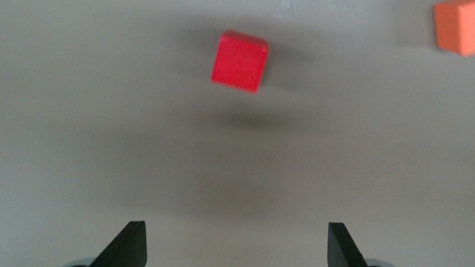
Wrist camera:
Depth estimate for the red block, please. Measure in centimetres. 32.9 cm
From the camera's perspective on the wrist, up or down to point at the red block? up
